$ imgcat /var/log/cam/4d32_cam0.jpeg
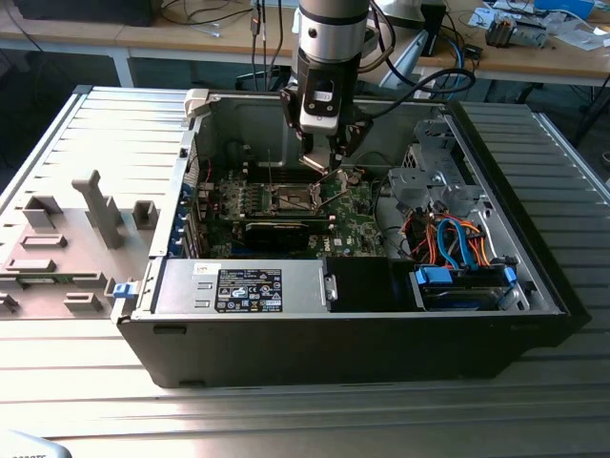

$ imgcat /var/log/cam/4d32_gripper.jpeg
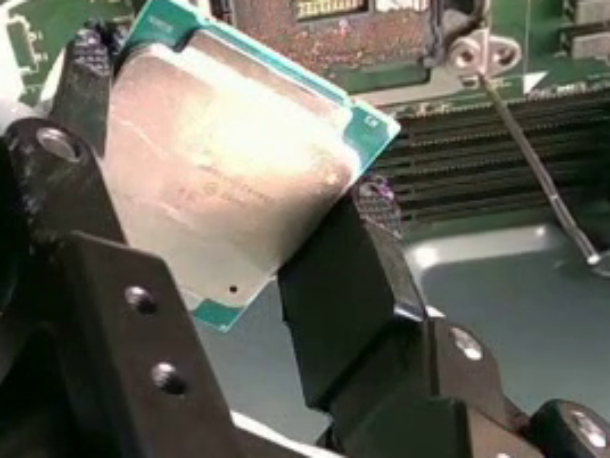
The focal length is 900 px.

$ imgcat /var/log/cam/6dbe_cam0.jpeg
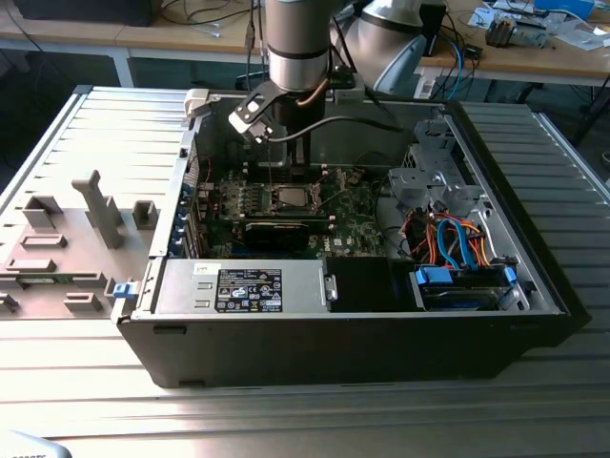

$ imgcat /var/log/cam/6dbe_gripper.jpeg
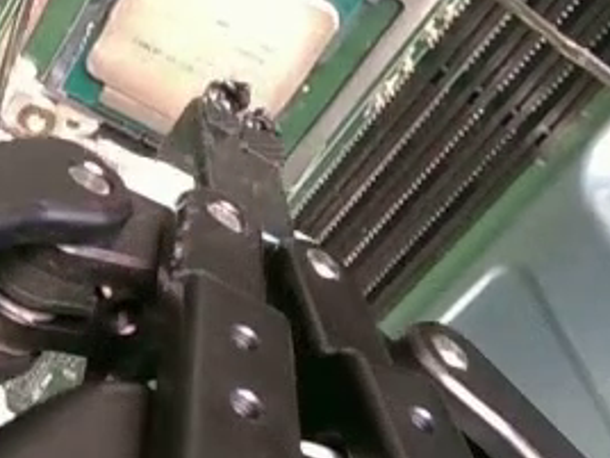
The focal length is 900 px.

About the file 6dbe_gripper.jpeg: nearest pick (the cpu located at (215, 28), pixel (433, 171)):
cpu located at (215, 28)
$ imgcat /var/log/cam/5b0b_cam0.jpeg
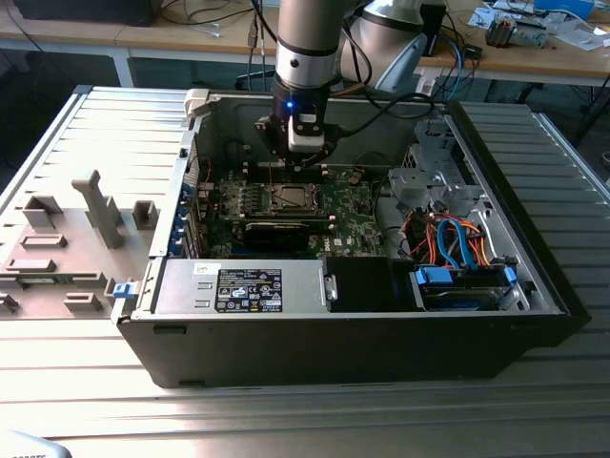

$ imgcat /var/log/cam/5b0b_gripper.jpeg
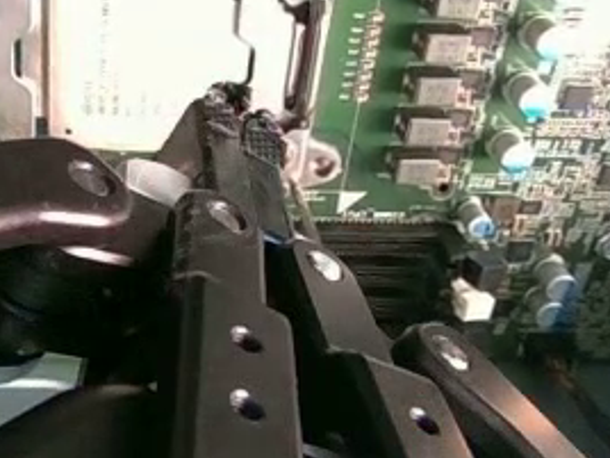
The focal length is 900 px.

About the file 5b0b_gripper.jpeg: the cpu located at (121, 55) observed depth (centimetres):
19
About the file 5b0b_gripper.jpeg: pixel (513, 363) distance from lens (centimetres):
27
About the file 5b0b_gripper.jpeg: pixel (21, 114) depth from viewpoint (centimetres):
19
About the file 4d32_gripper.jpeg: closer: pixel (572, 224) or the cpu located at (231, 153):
cpu located at (231, 153)
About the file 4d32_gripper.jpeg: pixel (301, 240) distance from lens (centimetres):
15
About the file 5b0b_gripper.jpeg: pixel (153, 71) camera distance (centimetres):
19
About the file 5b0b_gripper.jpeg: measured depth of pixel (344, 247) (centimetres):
24
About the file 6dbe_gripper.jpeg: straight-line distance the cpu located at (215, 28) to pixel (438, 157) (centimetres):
7
